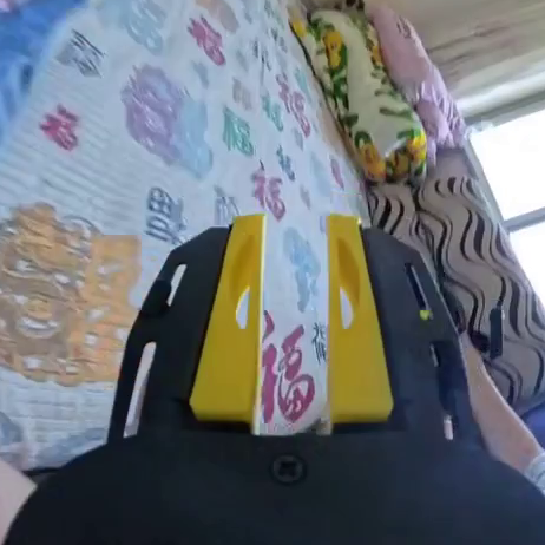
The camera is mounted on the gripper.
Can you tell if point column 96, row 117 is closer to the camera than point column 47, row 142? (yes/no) No.
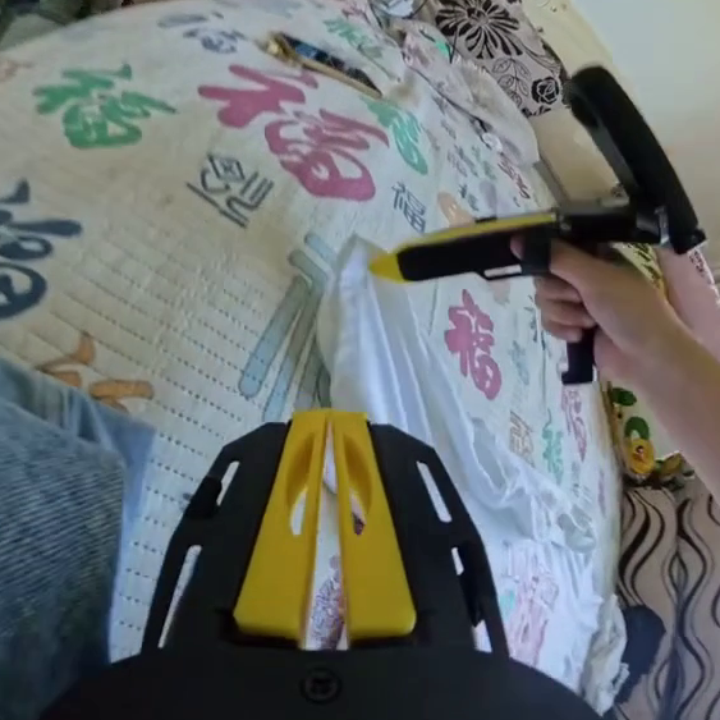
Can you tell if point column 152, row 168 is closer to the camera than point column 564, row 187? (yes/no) Yes.
